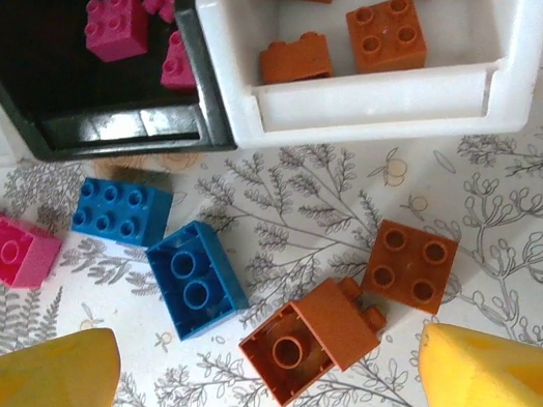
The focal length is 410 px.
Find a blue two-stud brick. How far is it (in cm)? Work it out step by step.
Position in the image: (196, 279)
Endpoints: (172, 234), (215, 322)
Apparent span = sqrt((215 - 172)**2 + (322 - 234)**2) = 98 px
Actual span ~ 4.7 cm
Distance from the camera = focal length * actual span / apparent span = 410 * 4.7 / 98 = 19.7 cm
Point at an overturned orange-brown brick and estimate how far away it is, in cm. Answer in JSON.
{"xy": [308, 344], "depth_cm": 17.1}
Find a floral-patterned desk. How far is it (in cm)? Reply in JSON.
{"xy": [510, 214], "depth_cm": 17.6}
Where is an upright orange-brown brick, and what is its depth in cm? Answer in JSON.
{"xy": [409, 264], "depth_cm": 16.5}
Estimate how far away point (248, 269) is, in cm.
20.7
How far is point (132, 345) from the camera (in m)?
0.218
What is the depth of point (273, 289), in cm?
20.1
